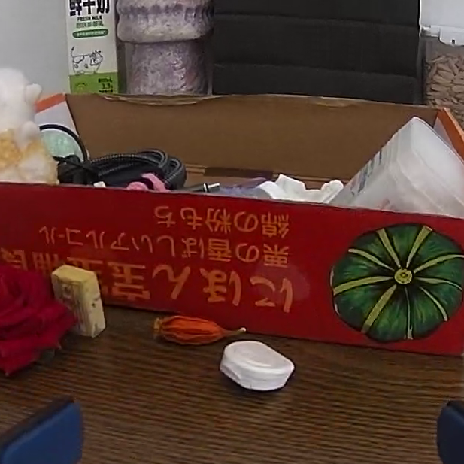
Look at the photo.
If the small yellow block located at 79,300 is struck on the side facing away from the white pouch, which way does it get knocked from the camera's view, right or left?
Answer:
Right.
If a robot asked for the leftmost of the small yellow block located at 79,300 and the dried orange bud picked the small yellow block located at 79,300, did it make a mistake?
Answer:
No.
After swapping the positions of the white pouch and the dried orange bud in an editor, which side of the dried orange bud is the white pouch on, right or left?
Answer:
Left.
